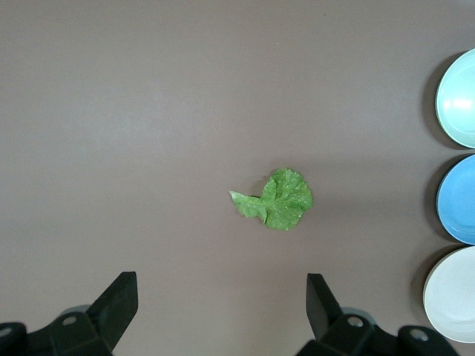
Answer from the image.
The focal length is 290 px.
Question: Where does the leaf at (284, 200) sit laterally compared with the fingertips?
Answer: 10.3 cm right

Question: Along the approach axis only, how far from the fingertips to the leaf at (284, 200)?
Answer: approximately 43.6 cm

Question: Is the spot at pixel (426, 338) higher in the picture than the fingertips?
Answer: no

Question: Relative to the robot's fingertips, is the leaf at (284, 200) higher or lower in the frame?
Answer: higher

